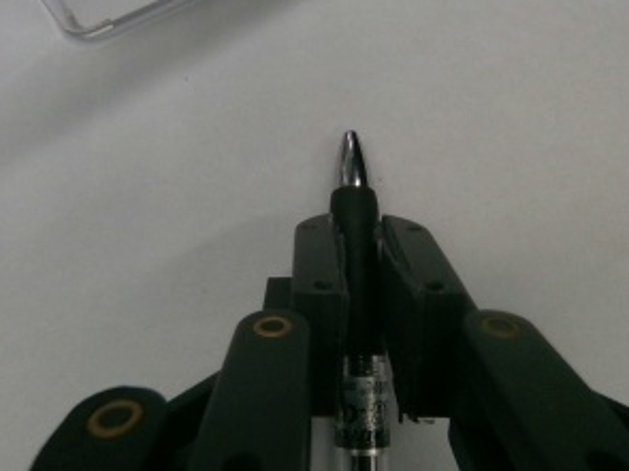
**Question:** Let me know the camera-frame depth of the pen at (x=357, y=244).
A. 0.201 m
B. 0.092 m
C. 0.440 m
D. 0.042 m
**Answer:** B

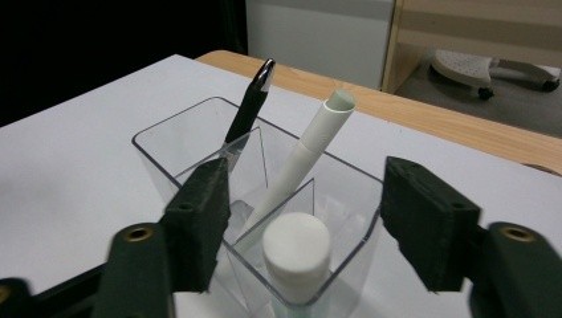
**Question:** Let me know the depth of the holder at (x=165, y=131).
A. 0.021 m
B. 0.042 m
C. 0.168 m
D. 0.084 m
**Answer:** C

